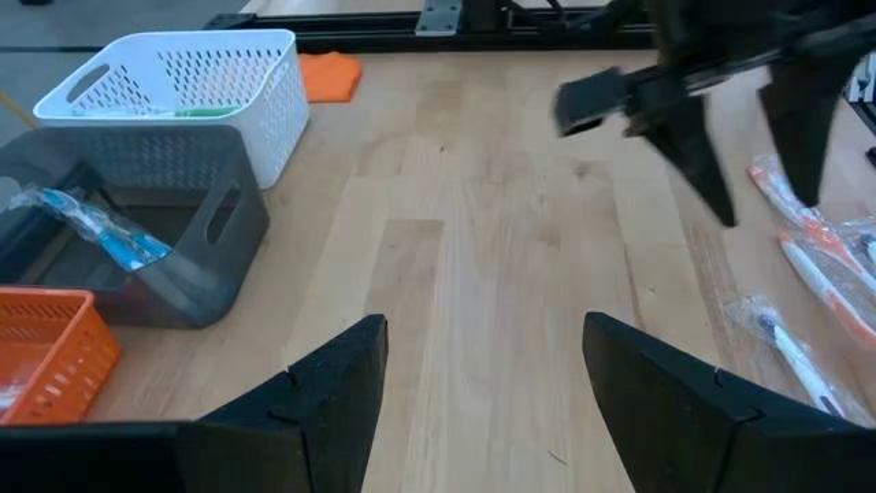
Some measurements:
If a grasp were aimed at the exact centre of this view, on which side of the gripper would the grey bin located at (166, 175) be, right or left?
Left.

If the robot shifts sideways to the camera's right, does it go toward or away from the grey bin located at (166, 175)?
Away from.

